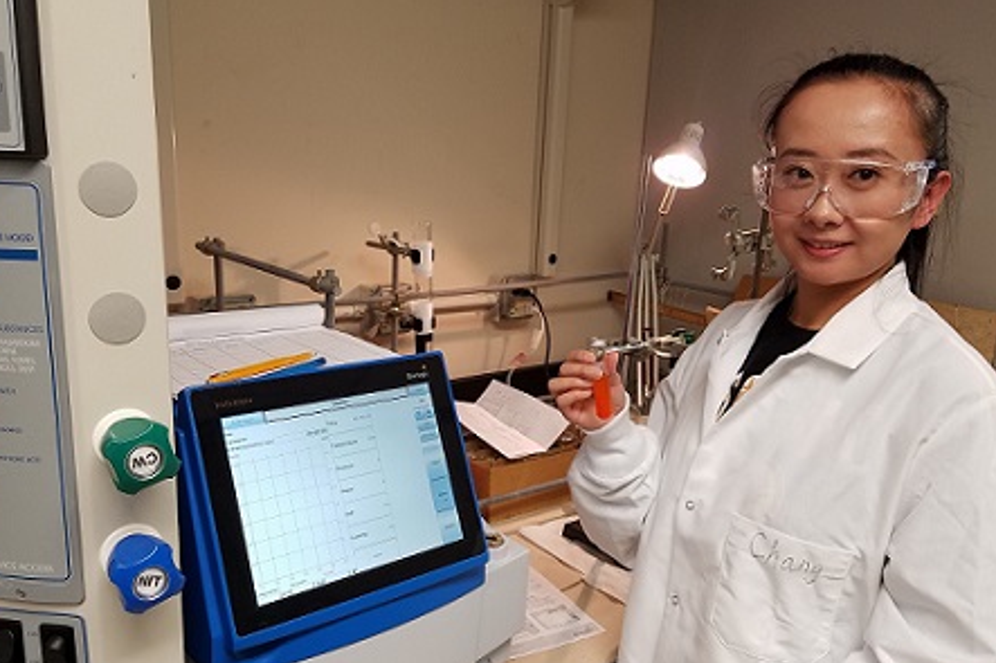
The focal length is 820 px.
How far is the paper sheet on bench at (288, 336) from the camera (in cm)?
107.6
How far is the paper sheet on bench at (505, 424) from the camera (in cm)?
167.2
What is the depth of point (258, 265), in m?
1.602
